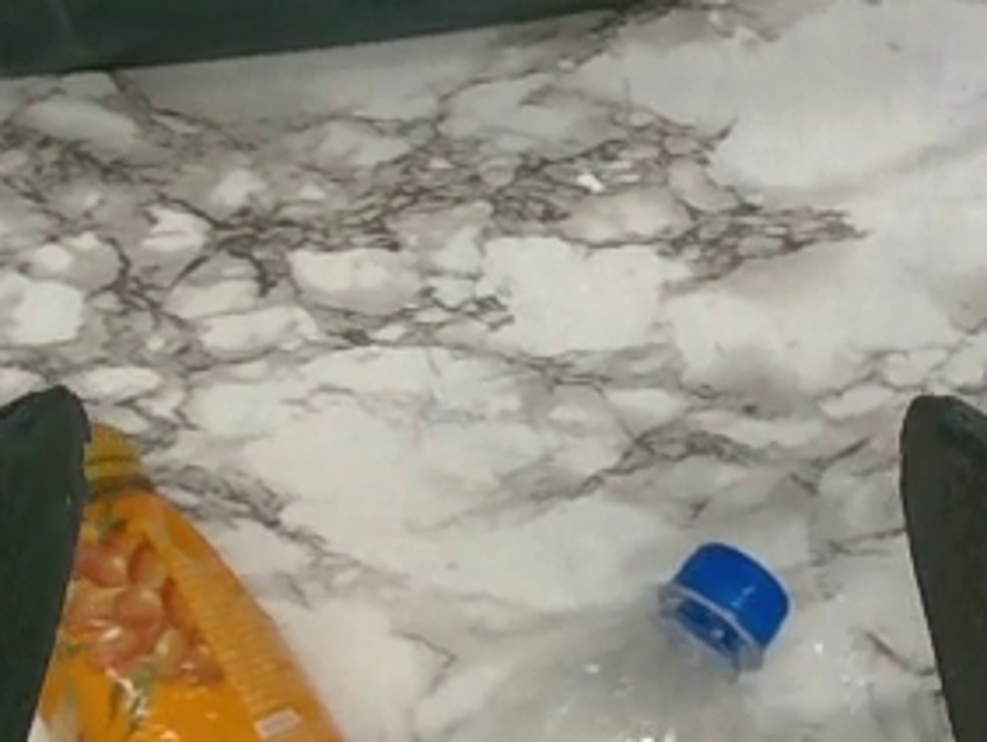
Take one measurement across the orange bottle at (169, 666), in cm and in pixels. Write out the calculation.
Physical size: about 5.3 cm
Edge pixels: (49, 740), (261, 611)
Size in pixels = sqrt((261 - 49)^2 + (740 - 611)^2) = 248 px
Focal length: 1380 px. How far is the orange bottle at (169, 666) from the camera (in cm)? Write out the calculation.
Distance from the camera = focal length * physical size / size in pixels = 1380 * 5.3 / 248 = 29.5 cm
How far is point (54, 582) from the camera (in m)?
0.14
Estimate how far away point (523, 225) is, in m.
0.44
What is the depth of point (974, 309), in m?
0.44
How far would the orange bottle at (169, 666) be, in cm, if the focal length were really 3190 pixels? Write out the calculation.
Distance from the camera = focal length * physical size / size in pixels = 3190 * 5.3 / 248 = 68.2 cm
